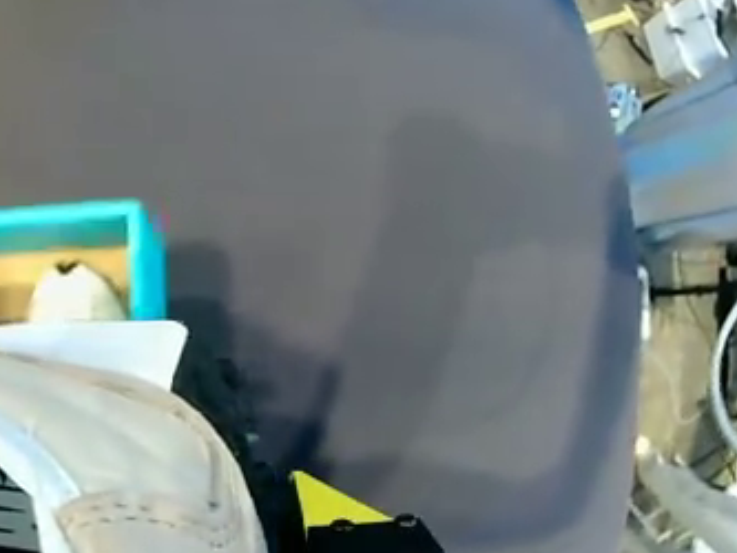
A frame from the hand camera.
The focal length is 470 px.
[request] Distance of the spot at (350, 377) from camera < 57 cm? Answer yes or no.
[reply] Yes.
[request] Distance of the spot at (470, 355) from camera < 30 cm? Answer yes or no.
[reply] No.
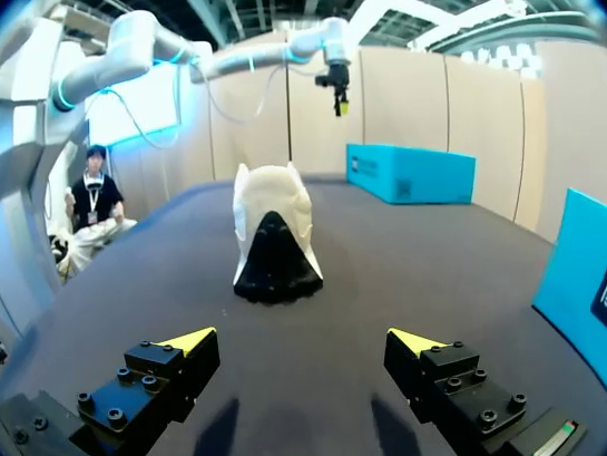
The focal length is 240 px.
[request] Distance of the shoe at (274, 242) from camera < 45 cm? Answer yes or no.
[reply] Yes.
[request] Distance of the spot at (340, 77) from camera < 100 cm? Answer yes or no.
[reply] Yes.
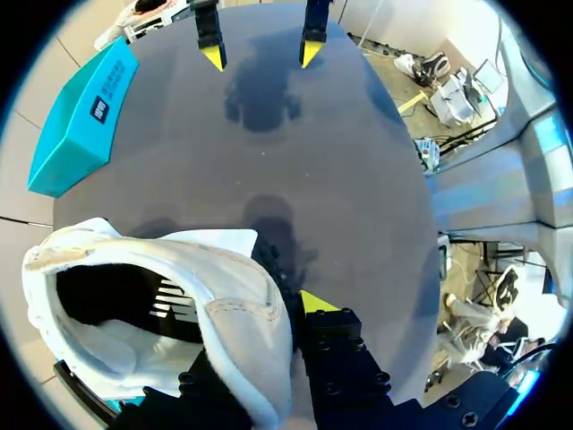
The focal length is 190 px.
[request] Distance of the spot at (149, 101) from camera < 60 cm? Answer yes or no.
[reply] Yes.
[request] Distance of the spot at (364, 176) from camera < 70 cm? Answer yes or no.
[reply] Yes.
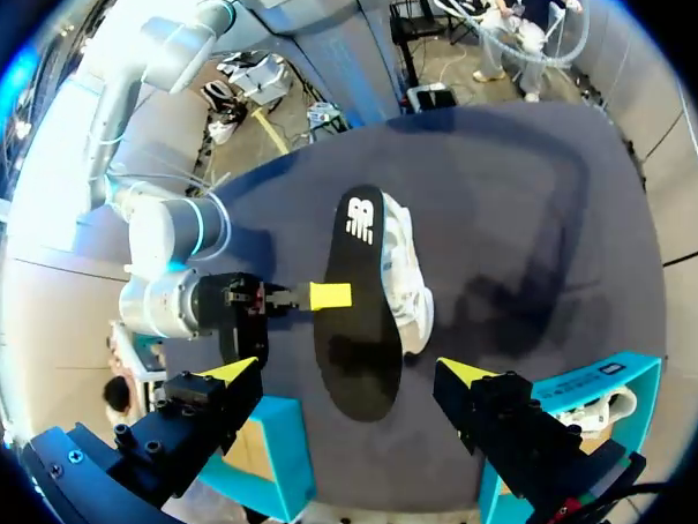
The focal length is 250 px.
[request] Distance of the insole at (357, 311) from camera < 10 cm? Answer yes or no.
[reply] No.
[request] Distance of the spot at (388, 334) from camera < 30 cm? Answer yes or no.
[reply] Yes.
